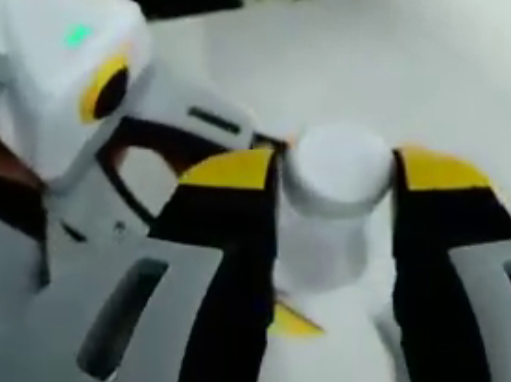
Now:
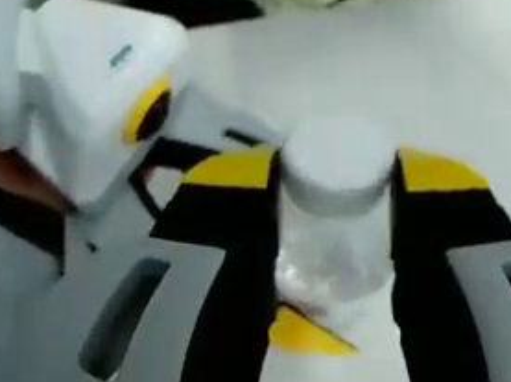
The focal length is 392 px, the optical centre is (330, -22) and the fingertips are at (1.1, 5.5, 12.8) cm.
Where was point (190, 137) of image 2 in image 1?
[158, 117]
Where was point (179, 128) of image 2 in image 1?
[145, 108]
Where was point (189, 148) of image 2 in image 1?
[156, 127]
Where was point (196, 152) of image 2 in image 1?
[165, 132]
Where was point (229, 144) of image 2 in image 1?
[198, 125]
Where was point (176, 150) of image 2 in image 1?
[143, 129]
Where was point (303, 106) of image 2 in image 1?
[279, 94]
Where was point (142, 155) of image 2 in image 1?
[108, 133]
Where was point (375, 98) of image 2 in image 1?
[346, 87]
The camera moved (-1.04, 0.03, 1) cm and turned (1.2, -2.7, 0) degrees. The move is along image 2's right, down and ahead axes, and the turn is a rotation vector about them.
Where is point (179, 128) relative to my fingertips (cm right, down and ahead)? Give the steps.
In image 1: (145, 108)
Lens distortion: too large to triangulate
Estimated depth ≈ 15.8 cm
Right of the camera ≈ -6.8 cm
Down from the camera ≈ 6.8 cm
Offset = (right, down, depth) − fingertips = (-6.8, 6.8, 15.8) − (1.1, 5.5, 12.8) = (-7.9, 1.3, 3.0) cm
Is that point where the fingertips would close? no
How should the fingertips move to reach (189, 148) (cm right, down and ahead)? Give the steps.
In image 1: (156, 127)
Lens distortion: too large to triangulate
Estimated depth ≈ 15.6 cm
Right of the camera ≈ -6.4 cm
Down from the camera ≈ 7.7 cm
Offset = (right, down, depth) − fingertips = (-6.4, 7.7, 15.6) − (1.1, 5.5, 12.8) = (-7.5, 2.2, 2.8) cm
Is that point where the fingertips would close? no
